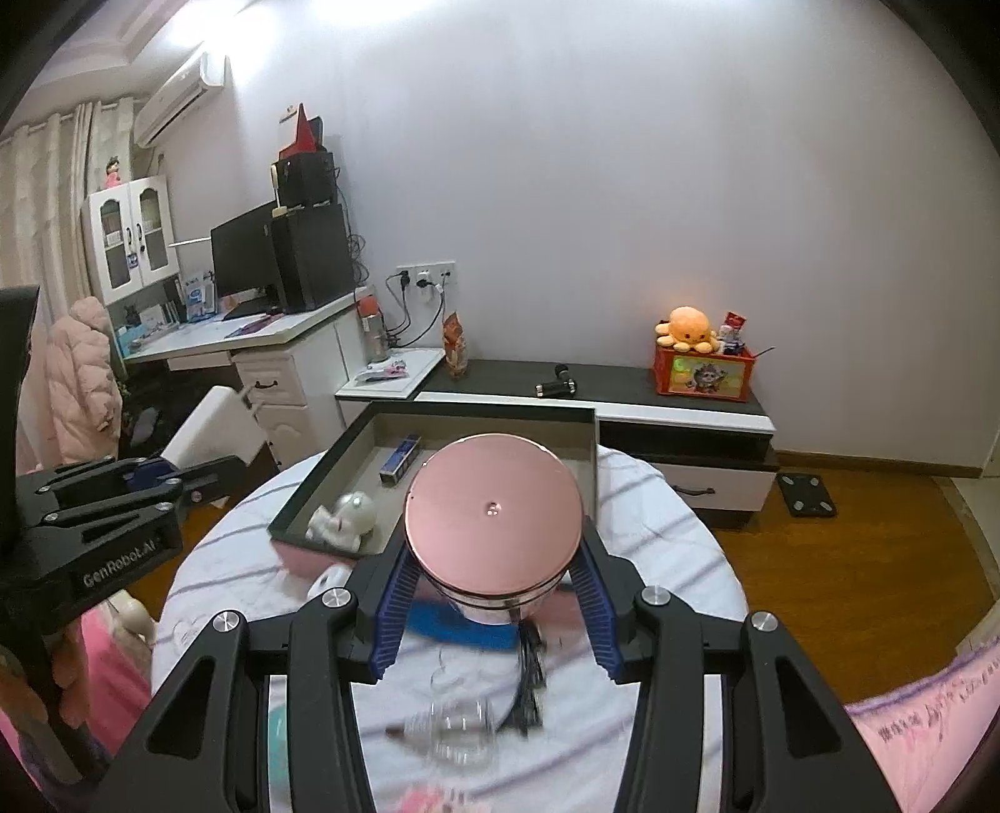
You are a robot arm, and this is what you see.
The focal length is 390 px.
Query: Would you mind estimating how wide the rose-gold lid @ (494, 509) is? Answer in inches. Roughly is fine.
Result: 2 inches
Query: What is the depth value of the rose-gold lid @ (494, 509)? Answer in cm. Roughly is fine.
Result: 10 centimetres
